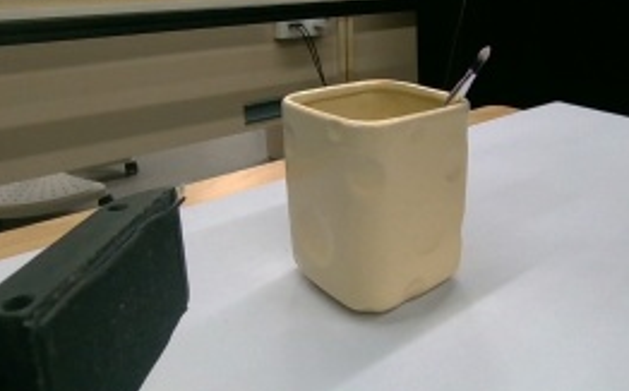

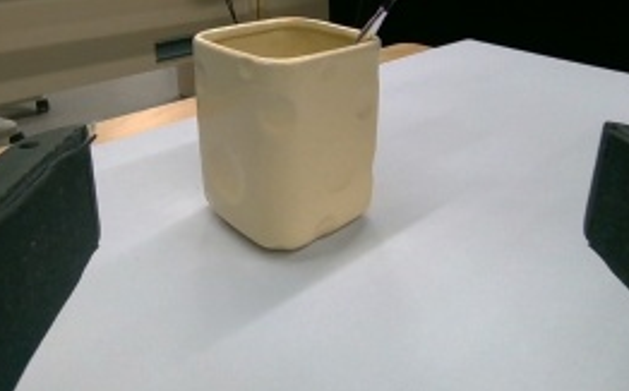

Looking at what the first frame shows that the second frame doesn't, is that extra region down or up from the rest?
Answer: up
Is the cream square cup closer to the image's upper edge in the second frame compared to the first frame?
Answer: yes
